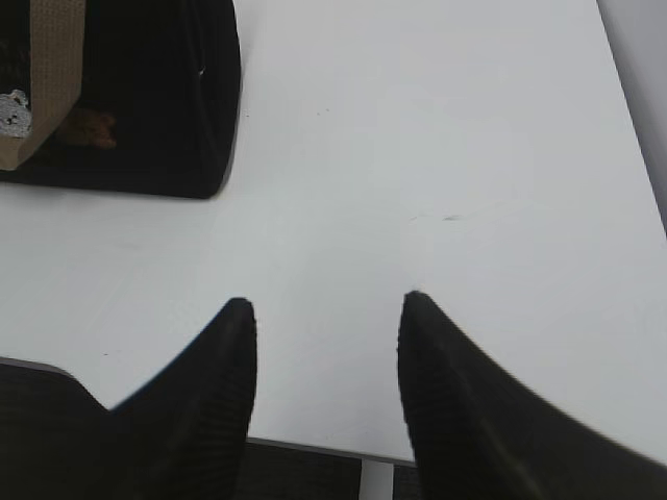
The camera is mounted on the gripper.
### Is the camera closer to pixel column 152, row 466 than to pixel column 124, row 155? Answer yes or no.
Yes.

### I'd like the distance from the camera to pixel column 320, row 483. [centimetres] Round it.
~88cm.

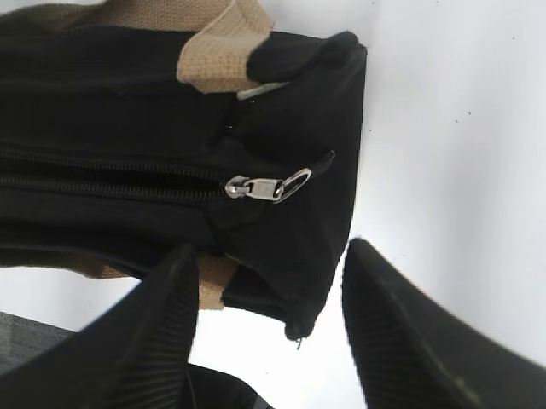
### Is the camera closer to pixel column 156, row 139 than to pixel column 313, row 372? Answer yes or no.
Yes.

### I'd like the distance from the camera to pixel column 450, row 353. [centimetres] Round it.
~7cm.

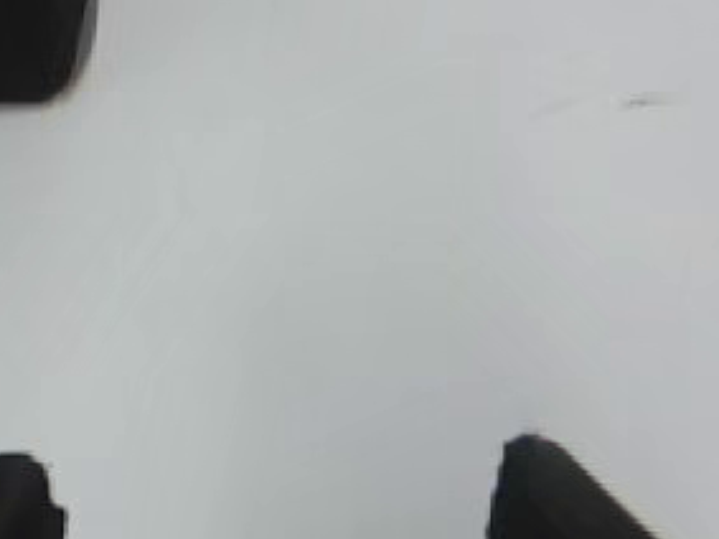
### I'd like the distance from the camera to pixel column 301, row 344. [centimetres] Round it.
~35cm.

